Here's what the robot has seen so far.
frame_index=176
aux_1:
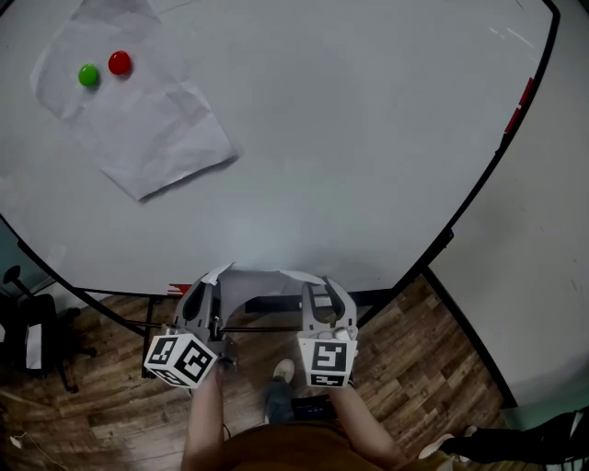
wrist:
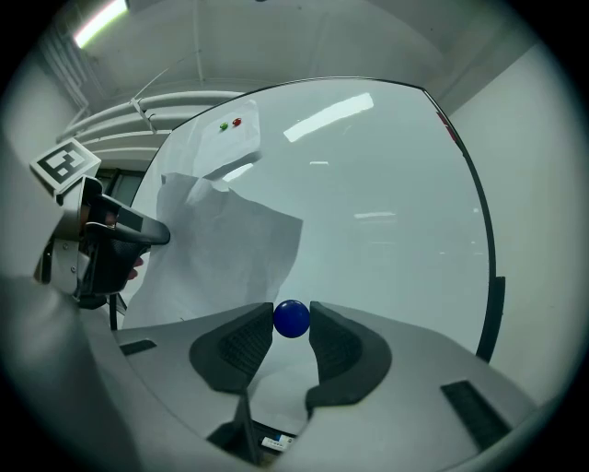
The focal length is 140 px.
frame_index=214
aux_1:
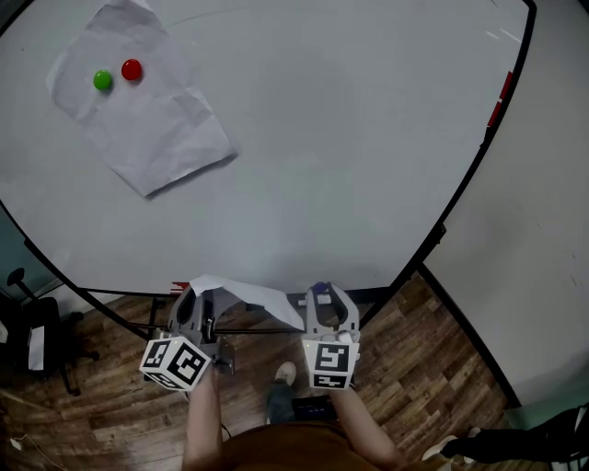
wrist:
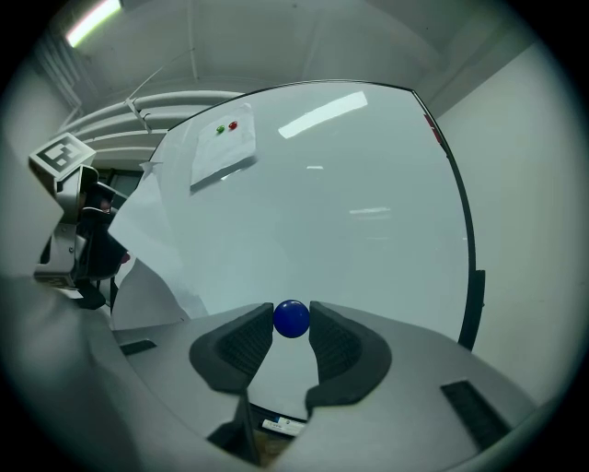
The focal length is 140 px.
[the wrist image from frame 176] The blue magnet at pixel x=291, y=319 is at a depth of 10 centimeters.
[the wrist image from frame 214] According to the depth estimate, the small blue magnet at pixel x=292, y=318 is 10 centimeters from the camera.
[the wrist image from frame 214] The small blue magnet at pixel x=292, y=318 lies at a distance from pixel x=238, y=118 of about 52 centimeters.
